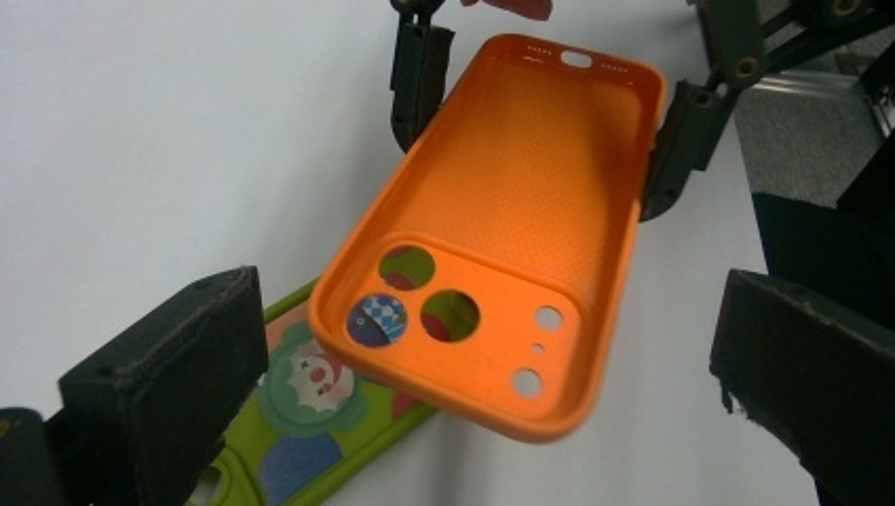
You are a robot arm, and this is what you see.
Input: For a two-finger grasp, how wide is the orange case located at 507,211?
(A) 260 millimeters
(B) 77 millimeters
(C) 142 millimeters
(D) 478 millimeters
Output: B
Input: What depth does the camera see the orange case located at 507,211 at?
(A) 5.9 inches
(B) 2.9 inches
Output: A
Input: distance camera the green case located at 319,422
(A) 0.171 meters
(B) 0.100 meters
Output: A
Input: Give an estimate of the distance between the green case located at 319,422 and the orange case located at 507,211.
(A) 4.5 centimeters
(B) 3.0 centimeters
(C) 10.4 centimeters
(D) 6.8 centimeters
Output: C
